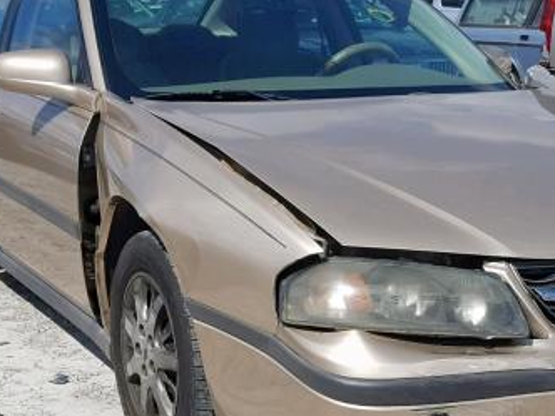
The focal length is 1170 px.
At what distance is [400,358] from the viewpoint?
8.76 feet

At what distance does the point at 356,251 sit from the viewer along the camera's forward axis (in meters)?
2.75

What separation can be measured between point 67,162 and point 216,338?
1129 mm

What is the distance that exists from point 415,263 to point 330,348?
0.29m

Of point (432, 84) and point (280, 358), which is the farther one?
point (432, 84)

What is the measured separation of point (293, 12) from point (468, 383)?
2.04 m

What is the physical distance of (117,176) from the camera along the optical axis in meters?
3.50

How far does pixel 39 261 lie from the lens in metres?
4.41

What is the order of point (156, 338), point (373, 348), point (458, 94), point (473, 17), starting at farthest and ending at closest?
point (473, 17)
point (458, 94)
point (156, 338)
point (373, 348)

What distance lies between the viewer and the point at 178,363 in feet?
10.6

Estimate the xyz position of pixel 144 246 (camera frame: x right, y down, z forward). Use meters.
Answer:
(-0.37, 0.11, 3.33)

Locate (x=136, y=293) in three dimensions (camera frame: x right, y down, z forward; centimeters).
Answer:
(-41, 25, 346)

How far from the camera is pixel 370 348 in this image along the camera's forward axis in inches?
105

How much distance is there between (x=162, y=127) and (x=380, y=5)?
1.50 metres

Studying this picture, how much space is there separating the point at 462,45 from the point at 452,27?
164 millimetres

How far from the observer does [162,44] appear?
400cm

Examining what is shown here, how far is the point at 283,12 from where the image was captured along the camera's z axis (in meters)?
4.29

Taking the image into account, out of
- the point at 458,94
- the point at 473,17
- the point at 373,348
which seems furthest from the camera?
the point at 473,17

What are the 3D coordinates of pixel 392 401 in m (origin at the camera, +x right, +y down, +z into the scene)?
(0.26, 0.44, 2.63)

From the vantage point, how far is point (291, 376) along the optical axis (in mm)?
2754

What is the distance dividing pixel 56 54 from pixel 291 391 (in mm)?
1625

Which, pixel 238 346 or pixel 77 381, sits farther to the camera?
pixel 77 381
